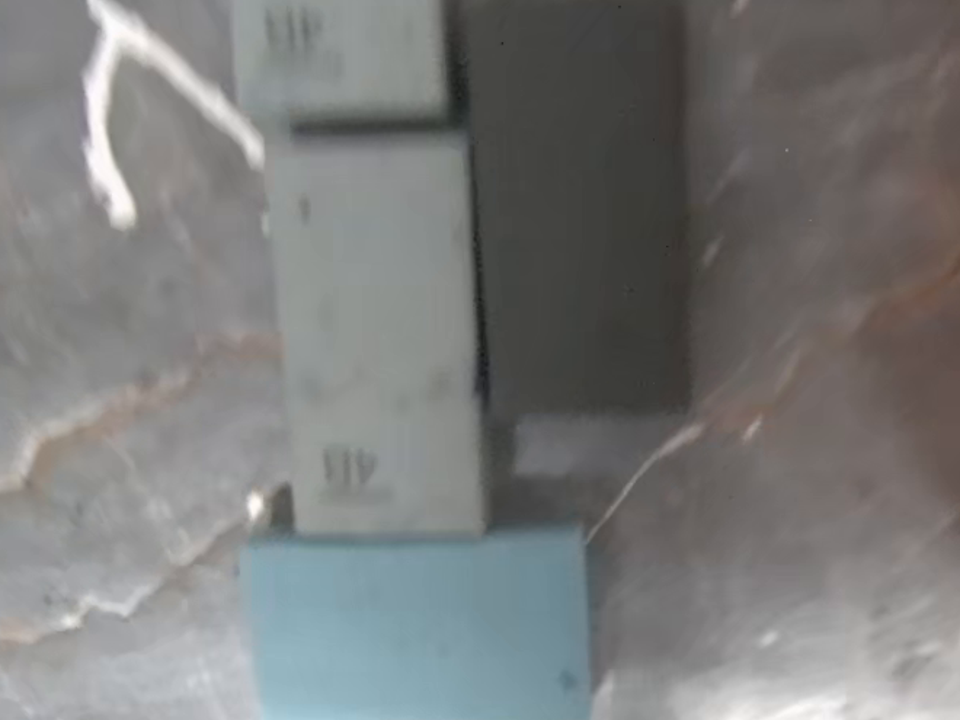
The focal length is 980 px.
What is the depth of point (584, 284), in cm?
11.6
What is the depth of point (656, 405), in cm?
11.8
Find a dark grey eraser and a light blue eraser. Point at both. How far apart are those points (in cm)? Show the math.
Dark grey eraser: at (576, 60), depth ≈ 11.2 cm
Light blue eraser: at (421, 630), depth ≈ 12.6 cm
Difference in the image plane ≈ 6.6 cm
Depth difference = 12.6 − 11.2 = 1.4 cm
Straight-line distance = √(difference in the image plane² + depth difference²) = √(6.6² + 1.4²) = 6.7 cm
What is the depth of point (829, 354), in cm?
12.5
